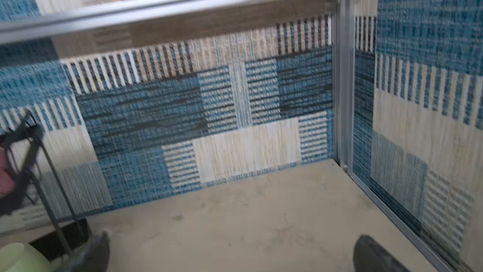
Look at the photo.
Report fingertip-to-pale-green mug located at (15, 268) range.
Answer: 13.8in
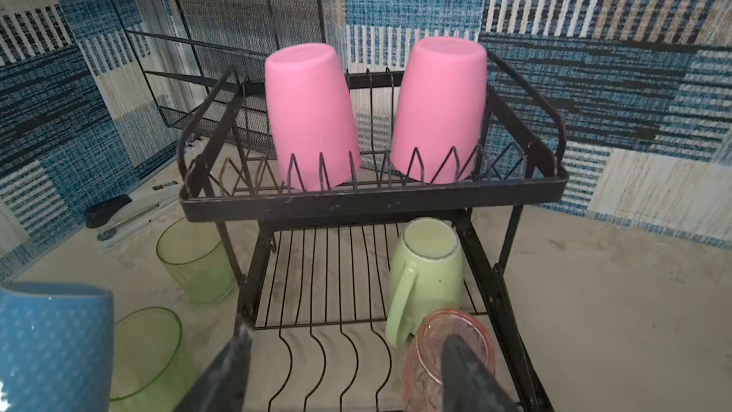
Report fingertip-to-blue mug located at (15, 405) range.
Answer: 6.8in
